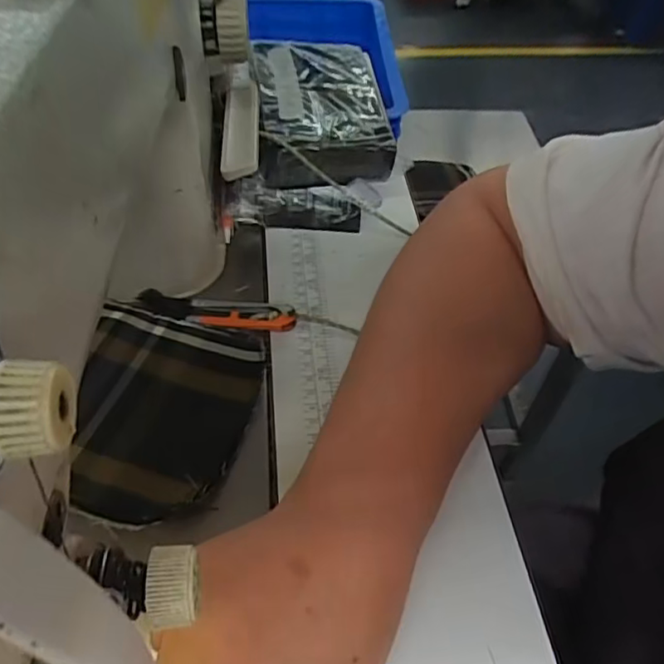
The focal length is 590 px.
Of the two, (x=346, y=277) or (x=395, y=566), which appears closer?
(x=395, y=566)

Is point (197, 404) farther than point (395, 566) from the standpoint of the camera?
Yes

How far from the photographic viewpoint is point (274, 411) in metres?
0.336

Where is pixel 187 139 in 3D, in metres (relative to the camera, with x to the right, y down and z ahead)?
(-0.079, -0.105, 0.320)

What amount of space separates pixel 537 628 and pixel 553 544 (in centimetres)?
19.6

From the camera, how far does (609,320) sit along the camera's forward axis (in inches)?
11.53

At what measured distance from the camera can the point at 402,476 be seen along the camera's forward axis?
247mm

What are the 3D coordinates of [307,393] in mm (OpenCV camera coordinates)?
(-14, 36, 344)

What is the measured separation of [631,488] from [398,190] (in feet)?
0.861

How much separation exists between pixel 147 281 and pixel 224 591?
0.724ft

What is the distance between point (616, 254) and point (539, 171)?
69 mm

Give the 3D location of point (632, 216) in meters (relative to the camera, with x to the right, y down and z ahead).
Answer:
(0.138, -0.053, 0.269)

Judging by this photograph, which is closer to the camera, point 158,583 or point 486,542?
point 158,583

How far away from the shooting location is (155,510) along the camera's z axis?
284mm

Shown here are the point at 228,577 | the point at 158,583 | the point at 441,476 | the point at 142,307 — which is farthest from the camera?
the point at 142,307

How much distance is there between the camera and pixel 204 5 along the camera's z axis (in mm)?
349

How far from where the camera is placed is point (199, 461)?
0.303 meters

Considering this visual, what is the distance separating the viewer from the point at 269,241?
1.393 ft

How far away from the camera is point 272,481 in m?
0.310

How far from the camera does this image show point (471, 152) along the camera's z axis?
3.730ft

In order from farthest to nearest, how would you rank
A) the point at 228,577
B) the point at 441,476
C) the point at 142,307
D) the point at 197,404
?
the point at 142,307 > the point at 197,404 > the point at 441,476 > the point at 228,577

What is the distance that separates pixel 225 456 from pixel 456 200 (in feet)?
0.638

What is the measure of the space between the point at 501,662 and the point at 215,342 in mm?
222
